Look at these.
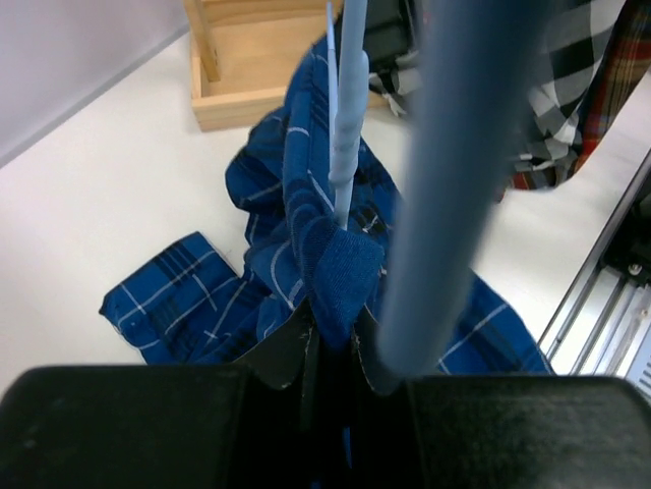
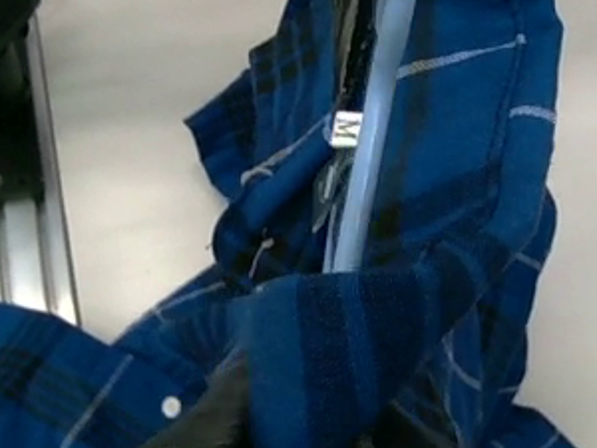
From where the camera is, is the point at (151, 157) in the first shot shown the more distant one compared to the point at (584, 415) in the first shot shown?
yes
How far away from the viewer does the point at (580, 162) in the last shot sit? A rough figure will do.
66 cm
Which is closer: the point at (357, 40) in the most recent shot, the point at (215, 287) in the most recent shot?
the point at (357, 40) in the most recent shot
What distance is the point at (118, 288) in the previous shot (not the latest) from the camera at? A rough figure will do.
47 cm
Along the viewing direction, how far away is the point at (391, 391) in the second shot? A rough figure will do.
11 cm
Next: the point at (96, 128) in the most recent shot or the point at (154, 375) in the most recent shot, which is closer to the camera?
the point at (154, 375) in the most recent shot
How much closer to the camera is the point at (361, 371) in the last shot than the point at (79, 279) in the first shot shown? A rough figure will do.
39 cm
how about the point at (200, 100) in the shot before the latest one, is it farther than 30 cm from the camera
yes
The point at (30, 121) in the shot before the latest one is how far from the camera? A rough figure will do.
59 cm
